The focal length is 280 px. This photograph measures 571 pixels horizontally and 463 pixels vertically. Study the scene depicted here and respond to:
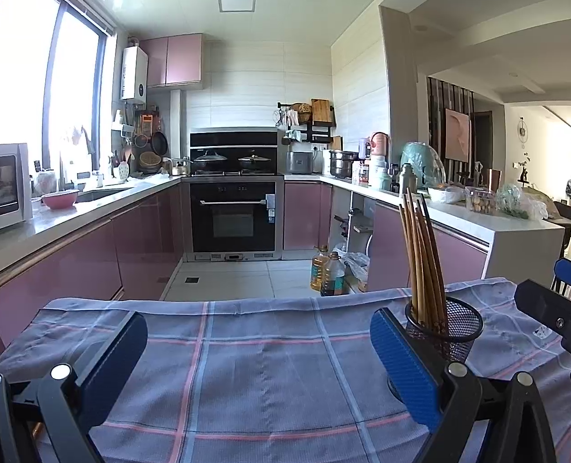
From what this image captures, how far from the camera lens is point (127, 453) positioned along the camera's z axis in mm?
153

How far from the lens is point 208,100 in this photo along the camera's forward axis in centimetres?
263.6

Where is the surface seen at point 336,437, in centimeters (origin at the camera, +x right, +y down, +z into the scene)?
(5.3, 19.0, 20.4)

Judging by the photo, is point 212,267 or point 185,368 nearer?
point 185,368

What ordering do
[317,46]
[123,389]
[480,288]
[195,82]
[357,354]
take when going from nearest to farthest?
1. [123,389]
2. [357,354]
3. [480,288]
4. [195,82]
5. [317,46]

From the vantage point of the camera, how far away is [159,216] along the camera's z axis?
5.712ft

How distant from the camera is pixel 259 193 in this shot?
2.416 meters

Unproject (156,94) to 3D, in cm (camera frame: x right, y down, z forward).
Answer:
(-132.7, -146.5, 245.5)

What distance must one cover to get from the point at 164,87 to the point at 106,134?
848mm

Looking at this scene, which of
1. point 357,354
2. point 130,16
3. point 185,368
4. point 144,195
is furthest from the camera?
point 130,16

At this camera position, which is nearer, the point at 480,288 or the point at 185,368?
the point at 185,368

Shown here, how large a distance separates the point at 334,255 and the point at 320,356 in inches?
61.90

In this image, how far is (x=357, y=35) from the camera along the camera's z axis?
2001 mm

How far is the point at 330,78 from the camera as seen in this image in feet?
9.145

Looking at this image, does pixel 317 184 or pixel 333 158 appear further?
pixel 317 184

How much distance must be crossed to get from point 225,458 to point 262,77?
10.204 ft

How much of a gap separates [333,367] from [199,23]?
110.94 inches

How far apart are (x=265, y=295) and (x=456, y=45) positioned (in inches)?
124.14

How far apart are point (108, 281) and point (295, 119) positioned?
2.435 m

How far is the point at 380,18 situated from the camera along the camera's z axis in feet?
5.108

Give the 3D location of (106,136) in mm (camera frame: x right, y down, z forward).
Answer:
(-1461, -804, 1866)

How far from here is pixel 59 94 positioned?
1220 mm

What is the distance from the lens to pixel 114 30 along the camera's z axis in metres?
1.598
